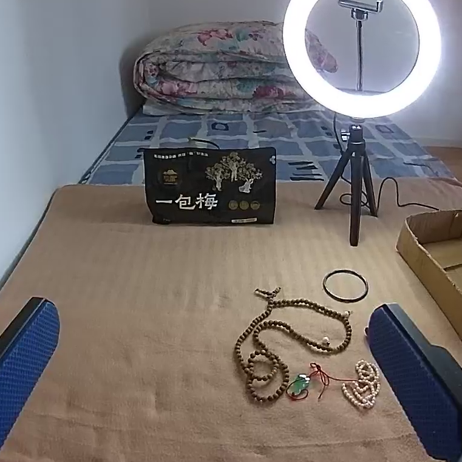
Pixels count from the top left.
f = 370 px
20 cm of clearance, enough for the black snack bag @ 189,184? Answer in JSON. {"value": true}
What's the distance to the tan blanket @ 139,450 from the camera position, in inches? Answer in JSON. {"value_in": 12.6}
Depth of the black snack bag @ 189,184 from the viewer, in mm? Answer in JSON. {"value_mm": 672}
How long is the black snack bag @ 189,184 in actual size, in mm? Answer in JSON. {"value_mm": 234}
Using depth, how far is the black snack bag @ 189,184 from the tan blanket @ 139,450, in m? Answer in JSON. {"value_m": 0.456}
